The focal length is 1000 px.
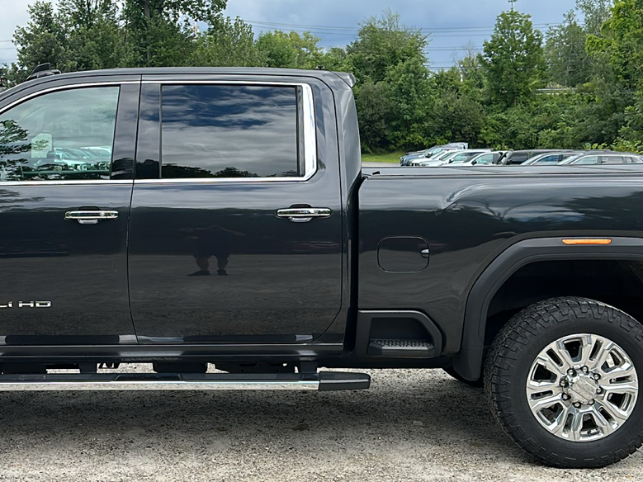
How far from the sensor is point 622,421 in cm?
512

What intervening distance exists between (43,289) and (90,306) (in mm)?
252

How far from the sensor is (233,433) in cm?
570

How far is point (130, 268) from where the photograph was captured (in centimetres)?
493

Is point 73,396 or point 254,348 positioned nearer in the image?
point 254,348

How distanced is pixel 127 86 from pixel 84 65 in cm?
6601

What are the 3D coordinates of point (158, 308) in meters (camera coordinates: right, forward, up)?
(-0.82, 4.98, -0.34)

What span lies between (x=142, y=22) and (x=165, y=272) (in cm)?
6987

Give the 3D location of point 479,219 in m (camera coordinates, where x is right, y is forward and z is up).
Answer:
(0.77, 5.03, 0.10)

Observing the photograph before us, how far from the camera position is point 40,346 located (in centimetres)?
501

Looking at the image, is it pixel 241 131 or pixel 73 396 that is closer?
pixel 241 131

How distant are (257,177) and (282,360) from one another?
95 cm

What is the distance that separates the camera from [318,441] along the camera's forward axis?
18.4 feet

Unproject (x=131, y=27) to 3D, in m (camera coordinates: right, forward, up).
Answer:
(-13.90, 72.10, 15.67)

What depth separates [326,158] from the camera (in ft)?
16.8

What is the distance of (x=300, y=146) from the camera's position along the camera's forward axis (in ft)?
16.9

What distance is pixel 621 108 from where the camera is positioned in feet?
214

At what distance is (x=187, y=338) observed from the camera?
16.6 ft

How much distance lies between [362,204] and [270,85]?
2.65ft

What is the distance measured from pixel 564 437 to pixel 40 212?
2844 mm
